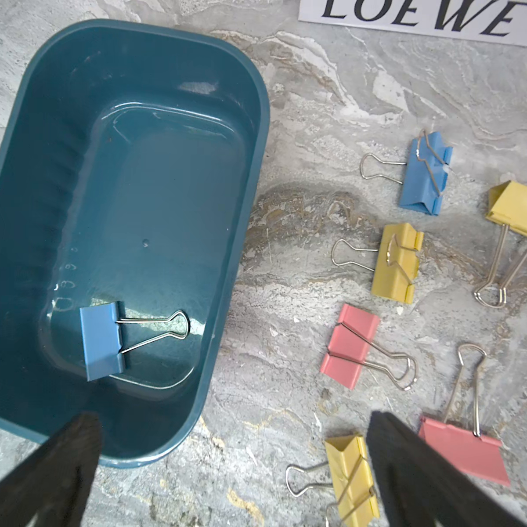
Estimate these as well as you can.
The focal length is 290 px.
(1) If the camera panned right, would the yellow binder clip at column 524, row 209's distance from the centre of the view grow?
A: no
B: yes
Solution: A: no
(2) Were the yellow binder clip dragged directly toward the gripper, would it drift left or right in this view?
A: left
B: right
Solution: A: left
